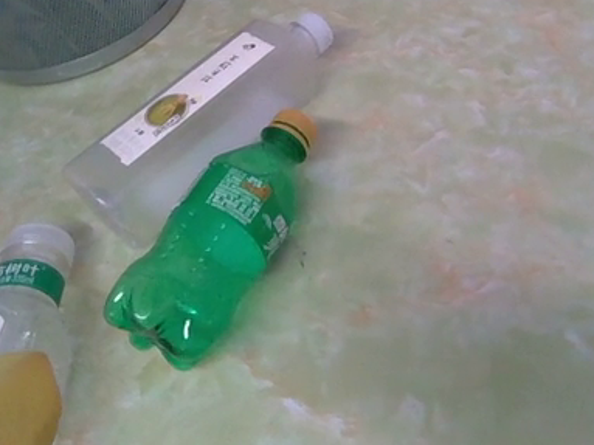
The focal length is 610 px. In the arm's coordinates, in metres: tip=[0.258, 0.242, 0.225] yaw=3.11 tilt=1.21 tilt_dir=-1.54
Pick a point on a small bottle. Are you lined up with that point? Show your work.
Small bottle: at (140, 169)
Where the gripper would land if it went straight down: below the image
Offset right in the image ≈ -0.152 m
Offset up in the image ≈ 0.197 m
Image right, in the arm's axes = (cos(yaw), sin(yaw)) = (cos(3.11), sin(3.11)) = (-1.000, 0.032)
Image up, in the arm's axes = (-sin(yaw), cos(yaw)) = (-0.032, -1.000)
Move = offset right × image right + offset up × image up = -0.152 × (-1.000, 0.032) + 0.197 × (-0.032, -1.000) = (0.146, -0.202) m
New position = tip + move = (0.258, 0.242) + (0.146, -0.202) = (0.404, 0.040) m
Distance to move = √(0.146² + (-0.202)²) = 0.249 m
Lined up (within 0.02 m)? 0.249 ≥ 0.02, so no
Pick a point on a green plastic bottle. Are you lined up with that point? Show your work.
Green plastic bottle: at (177, 296)
Where the gripper would land if it went straight down: below the image
Offset right in the image ≈ -0.115 m
Offset up in the image ≈ 0.112 m
Image right, in the arm's axes = (cos(yaw), sin(yaw)) = (cos(3.11), sin(3.11)) = (-1.000, 0.032)
Image up, in the arm's axes = (-sin(yaw), cos(yaw)) = (-0.032, -1.000)
Move = offset right × image right + offset up × image up = -0.115 × (-1.000, 0.032) + 0.112 × (-0.032, -1.000) = (0.111, -0.116) m
New position = tip + move = (0.258, 0.242) + (0.111, -0.116) = (0.369, 0.126) m
Distance to move = √(0.111² + (-0.116)²) = 0.161 m
Lined up (within 0.02 m)? 0.161 ≥ 0.02, so no
